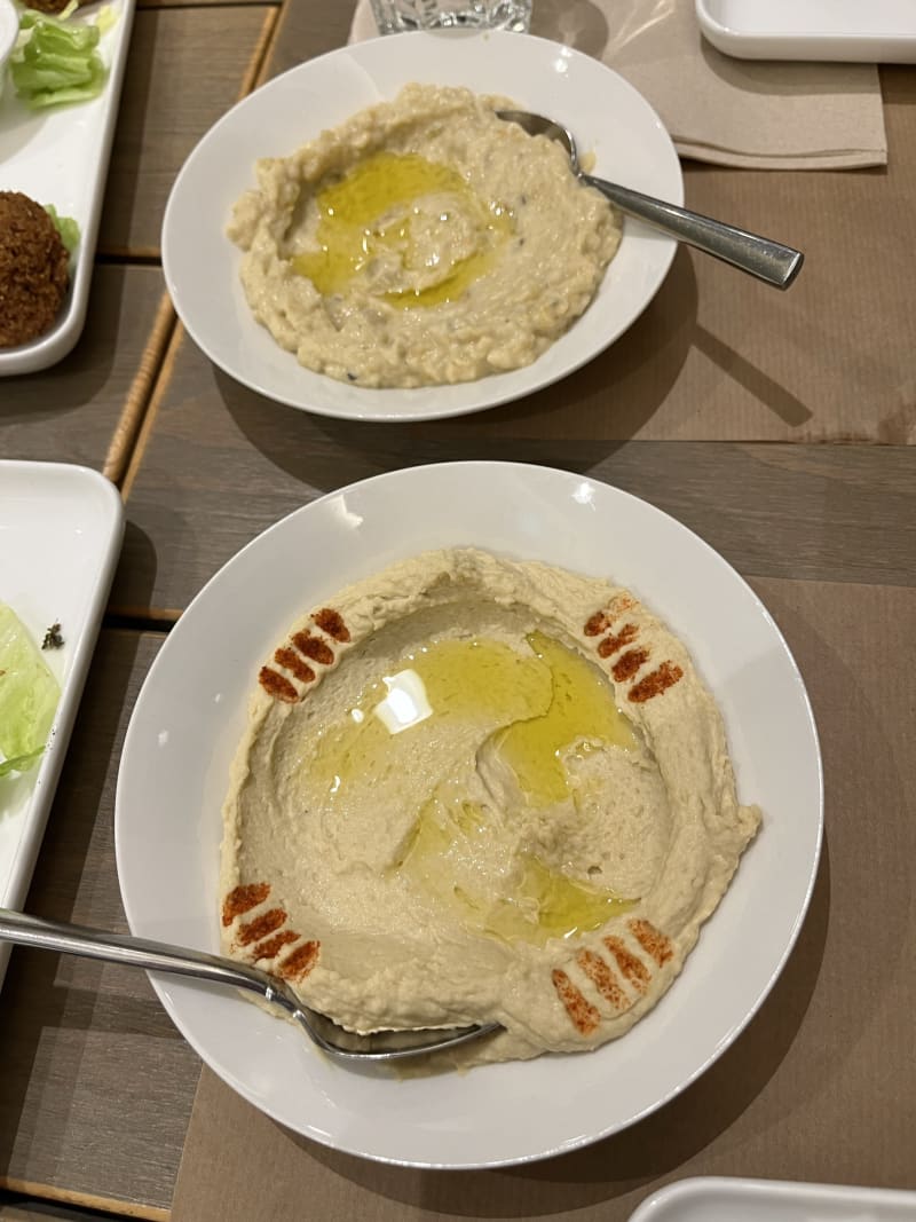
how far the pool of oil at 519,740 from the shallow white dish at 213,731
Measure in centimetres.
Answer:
Around 9.9 centimetres
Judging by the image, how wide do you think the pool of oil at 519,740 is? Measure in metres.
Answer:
Around 0.101 metres
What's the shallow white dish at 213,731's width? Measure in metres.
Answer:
Around 0.216 metres
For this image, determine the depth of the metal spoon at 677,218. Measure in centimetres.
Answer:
Around 46.9 centimetres
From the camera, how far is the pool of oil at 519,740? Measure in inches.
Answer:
Around 16.9 inches
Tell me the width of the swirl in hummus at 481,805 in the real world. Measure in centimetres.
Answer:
Around 16.0 centimetres
